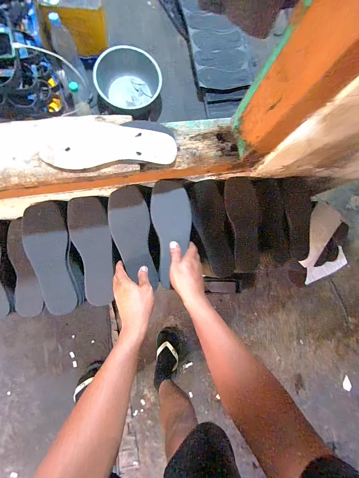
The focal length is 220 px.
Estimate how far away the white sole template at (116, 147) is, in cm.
43.8
